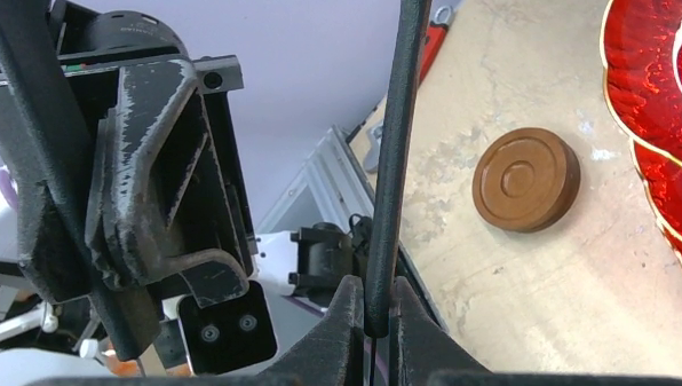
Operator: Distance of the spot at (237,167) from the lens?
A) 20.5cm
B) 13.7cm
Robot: A
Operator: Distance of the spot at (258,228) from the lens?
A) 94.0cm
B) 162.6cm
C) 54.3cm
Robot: A
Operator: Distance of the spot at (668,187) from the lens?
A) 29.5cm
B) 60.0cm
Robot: A
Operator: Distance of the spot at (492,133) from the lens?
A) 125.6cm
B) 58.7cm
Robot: B
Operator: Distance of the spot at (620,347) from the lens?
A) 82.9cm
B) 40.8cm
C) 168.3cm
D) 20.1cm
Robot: B
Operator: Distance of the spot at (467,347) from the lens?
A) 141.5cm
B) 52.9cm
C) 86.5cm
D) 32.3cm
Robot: B
